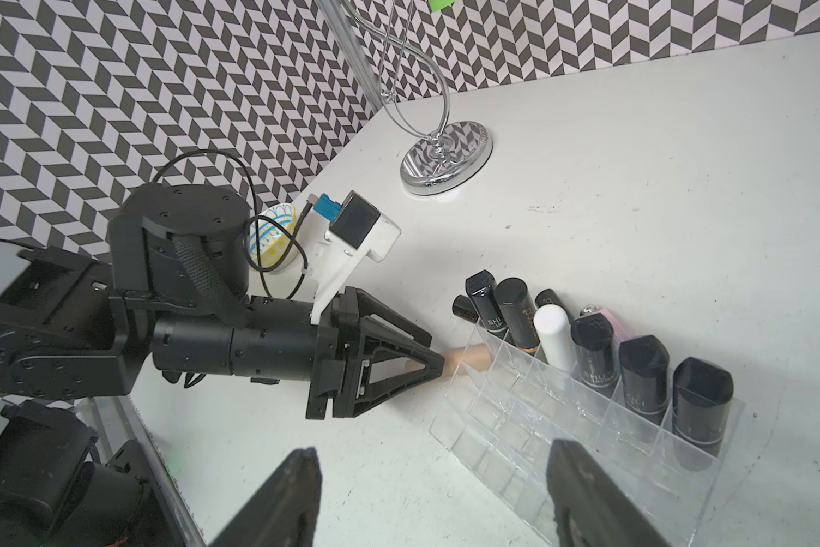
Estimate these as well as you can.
the organizer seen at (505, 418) from gripper fingertips = 20.3 centimeters
